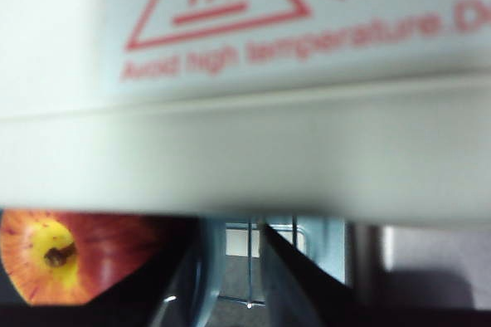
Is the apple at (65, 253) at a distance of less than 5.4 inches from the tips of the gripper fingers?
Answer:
yes
